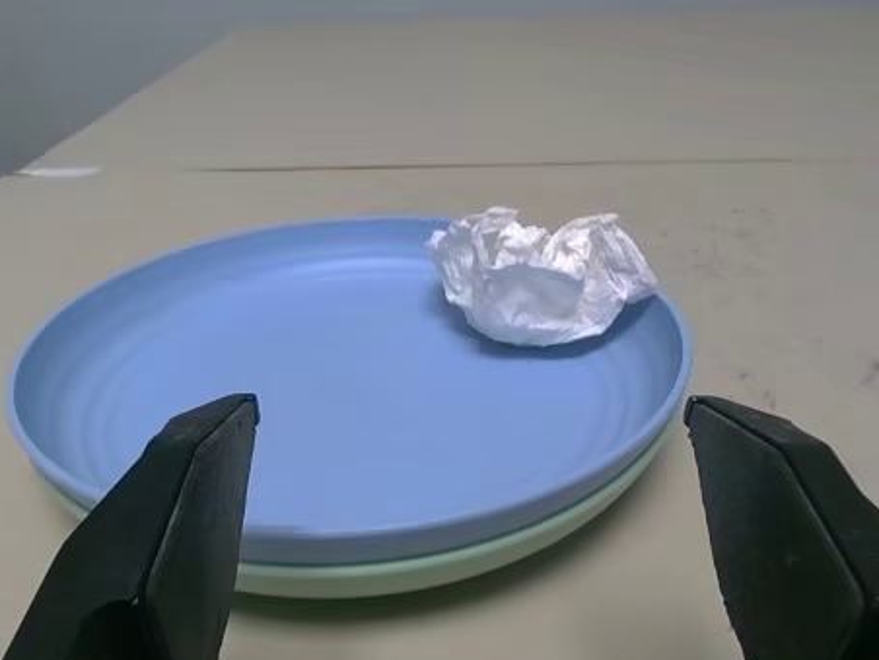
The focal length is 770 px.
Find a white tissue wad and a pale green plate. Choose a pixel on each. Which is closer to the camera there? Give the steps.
White tissue wad: pixel (527, 285), depth ≈ 23.5 cm
Pale green plate: pixel (368, 579), depth ≈ 16.1 cm
Depths: 16.1 < 23.5
Closer: pale green plate
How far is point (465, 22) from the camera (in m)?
0.95
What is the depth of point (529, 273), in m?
0.23
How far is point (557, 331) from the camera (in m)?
0.24
